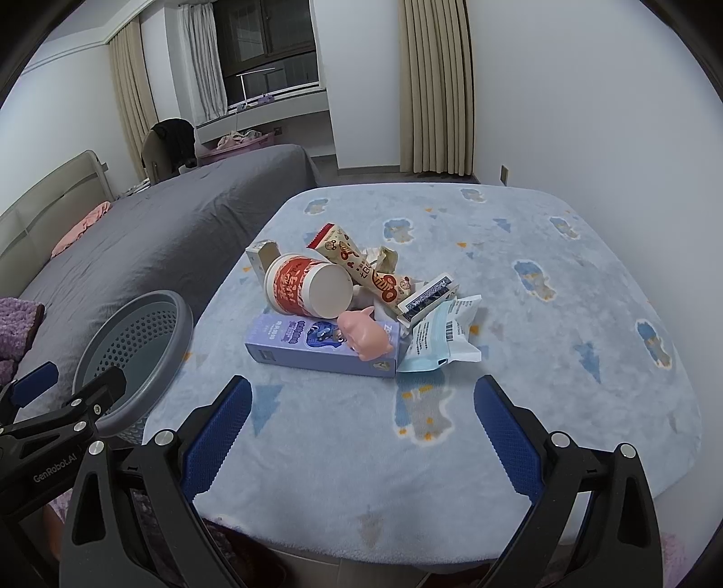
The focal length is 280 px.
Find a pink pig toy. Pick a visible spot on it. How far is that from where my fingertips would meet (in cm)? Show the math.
Where the fingertips would meet: pixel (365, 385), depth ≈ 12.9 cm
Pink pig toy: pixel (363, 334), depth ≈ 22.1 cm
Forward = object depth - fingertip depth = 22.1 - 12.9 = 9.2 cm
Right of the fingertips ≈ -0.1 cm
Down from the fingertips ≈ -1.6 cm
Straight-line distance = √(forward² + right² + down²) = √(9.2² + (-0.1)² + (-1.6)²) = 9.3 cm
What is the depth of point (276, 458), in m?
0.206
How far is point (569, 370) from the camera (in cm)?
22.9
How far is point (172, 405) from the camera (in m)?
0.244
